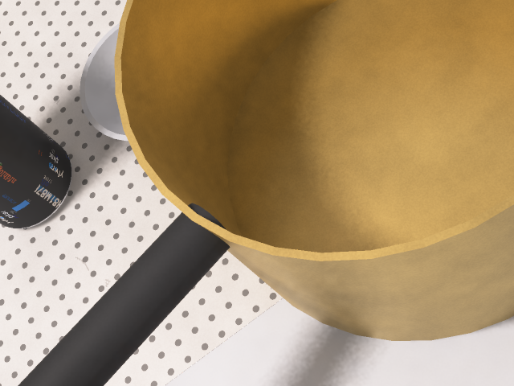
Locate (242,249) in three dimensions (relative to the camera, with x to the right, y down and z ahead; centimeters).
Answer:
(-0.5, 2.0, 33.6)

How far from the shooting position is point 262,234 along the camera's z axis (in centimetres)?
45.4

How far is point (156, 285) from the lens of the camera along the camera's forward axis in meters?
0.330

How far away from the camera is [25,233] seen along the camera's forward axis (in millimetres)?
507

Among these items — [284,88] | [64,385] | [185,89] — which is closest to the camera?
[64,385]

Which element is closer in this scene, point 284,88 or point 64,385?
point 64,385

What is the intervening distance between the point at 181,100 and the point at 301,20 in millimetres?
97

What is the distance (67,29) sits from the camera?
0.556 metres

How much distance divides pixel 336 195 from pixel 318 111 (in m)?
0.047

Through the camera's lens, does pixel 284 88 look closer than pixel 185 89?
No

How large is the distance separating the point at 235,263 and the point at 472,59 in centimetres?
15.0

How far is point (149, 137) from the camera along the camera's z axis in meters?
0.384

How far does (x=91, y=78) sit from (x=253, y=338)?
0.172 metres

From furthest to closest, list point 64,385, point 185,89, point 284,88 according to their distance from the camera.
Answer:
point 284,88 → point 185,89 → point 64,385

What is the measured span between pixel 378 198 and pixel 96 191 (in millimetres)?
155

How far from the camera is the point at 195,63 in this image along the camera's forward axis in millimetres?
443

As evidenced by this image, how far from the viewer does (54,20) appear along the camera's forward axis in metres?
0.562

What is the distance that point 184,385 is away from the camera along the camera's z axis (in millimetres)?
441

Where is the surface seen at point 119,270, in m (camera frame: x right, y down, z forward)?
(-0.070, 0.039, 0.478)

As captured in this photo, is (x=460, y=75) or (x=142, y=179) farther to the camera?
(x=142, y=179)

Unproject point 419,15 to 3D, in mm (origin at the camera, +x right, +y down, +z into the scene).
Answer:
(82, -89, 473)

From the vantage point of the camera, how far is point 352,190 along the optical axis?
0.447 m

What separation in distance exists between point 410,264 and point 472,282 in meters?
0.042
